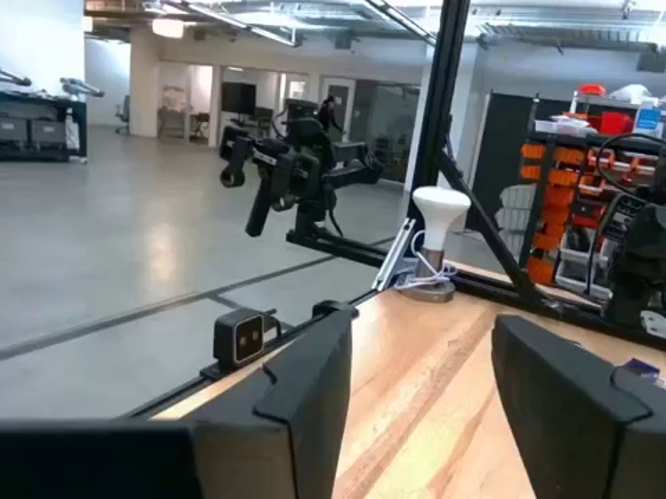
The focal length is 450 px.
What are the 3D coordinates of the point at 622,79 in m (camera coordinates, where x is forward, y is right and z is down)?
(4.581, 3.152, -1.855)

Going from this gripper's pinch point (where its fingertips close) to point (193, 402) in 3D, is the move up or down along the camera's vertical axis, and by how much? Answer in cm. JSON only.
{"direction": "down", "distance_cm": 11.4}

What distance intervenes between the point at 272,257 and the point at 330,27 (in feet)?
10.20

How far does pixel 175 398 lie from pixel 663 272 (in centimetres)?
65.4

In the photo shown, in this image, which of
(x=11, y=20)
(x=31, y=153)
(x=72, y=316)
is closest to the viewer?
(x=72, y=316)

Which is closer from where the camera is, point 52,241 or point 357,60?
point 52,241

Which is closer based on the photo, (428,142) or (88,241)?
(428,142)

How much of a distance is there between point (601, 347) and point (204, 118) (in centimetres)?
555.7

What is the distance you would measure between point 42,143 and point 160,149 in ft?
3.90

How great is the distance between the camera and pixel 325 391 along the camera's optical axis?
3.00 inches

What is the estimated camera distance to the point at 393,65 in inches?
203.11

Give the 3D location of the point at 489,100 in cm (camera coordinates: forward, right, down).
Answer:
(479.2, 172.2, -164.1)

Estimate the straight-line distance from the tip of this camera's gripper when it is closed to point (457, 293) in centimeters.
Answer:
68.6

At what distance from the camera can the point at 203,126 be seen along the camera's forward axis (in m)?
5.56

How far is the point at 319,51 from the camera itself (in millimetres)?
5281

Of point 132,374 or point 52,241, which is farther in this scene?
point 52,241

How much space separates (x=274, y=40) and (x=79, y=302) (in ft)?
13.11

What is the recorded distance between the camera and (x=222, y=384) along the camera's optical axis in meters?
0.43

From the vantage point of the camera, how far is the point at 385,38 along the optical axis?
16.803 feet

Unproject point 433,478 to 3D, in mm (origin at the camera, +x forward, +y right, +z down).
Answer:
(340, 78, 178)

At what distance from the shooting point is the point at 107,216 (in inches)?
160.21

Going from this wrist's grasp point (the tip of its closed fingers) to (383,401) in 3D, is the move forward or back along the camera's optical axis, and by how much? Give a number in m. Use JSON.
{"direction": "forward", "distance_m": 0.327}

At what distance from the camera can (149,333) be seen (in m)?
2.24

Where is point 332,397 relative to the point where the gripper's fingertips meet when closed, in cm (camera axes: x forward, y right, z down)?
(-2.5, -2.1, 0.8)

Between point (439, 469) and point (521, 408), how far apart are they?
0.31 m

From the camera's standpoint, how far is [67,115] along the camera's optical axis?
533.5cm

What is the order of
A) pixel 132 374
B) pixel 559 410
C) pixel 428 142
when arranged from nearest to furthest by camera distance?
pixel 559 410, pixel 428 142, pixel 132 374
